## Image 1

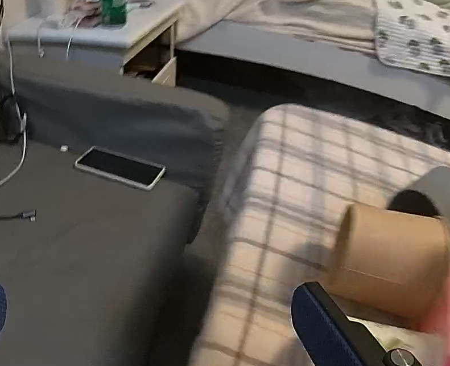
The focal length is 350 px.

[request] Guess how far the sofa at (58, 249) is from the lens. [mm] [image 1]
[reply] Approx. 487 millimeters.
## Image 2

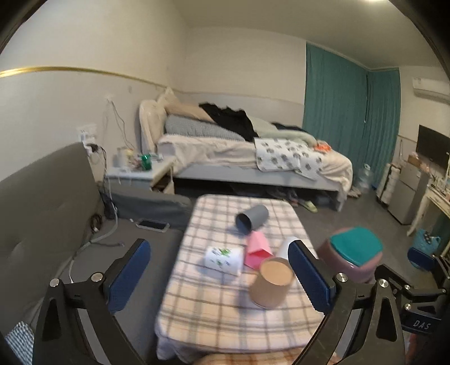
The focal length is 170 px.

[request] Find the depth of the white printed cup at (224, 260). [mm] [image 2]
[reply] Approx. 360 millimeters.
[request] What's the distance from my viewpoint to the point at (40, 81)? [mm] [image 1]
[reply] Approx. 600 millimeters.
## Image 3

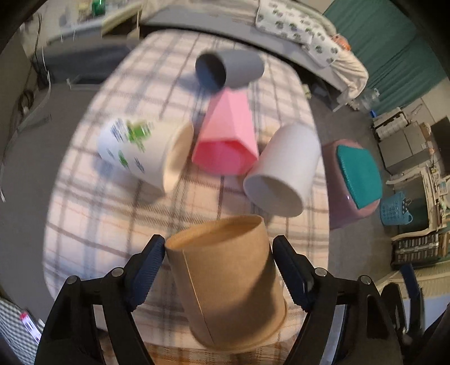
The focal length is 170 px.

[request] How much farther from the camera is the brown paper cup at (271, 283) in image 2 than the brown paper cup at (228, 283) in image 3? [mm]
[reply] 188 millimeters.
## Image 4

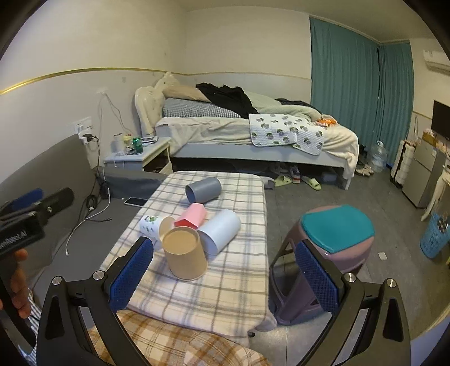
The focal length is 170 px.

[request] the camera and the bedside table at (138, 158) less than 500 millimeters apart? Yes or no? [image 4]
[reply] No.
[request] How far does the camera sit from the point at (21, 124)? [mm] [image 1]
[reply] Approx. 628 millimeters.
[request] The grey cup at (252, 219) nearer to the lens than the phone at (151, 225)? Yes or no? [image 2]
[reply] Yes.
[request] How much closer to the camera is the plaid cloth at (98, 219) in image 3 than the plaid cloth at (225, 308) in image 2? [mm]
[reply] 144 millimeters.
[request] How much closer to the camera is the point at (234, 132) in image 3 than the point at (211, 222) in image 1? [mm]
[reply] 707 millimeters.
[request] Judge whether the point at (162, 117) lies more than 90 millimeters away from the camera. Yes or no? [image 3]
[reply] Yes.
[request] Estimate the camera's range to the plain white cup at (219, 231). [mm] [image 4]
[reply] Approx. 367 millimeters.
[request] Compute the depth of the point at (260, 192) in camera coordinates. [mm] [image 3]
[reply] Approx. 186 millimeters.
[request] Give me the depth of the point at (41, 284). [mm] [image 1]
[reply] Approx. 438 millimeters.
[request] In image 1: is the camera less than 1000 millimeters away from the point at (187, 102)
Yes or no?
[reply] Yes.
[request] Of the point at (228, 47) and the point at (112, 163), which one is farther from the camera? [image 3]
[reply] The point at (228, 47).
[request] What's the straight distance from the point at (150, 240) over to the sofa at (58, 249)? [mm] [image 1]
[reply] Approx. 145 millimeters.
